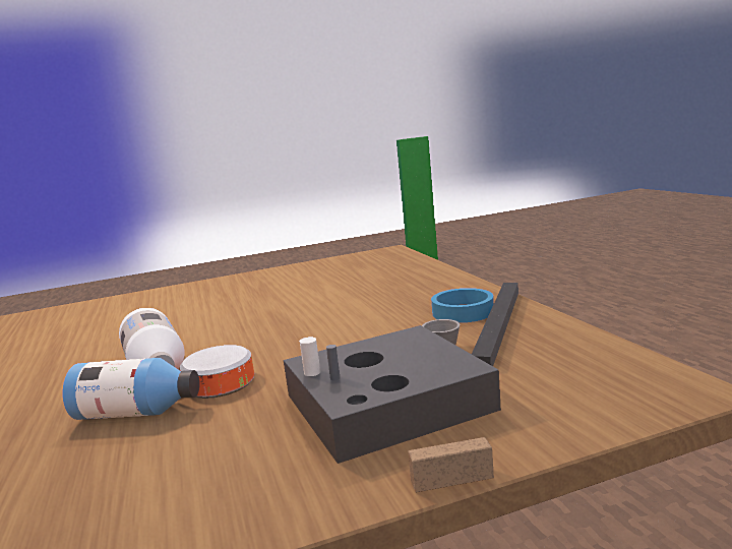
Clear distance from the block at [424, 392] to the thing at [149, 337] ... 14.6 centimetres
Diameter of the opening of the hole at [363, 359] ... 4.3 centimetres
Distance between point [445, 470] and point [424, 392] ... 8.9 centimetres
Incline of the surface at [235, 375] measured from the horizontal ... 90°
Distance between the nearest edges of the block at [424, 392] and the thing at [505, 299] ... 2.7 centimetres
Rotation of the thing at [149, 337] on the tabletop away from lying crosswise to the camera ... 63°
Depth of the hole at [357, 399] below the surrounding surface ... 0.6 centimetres
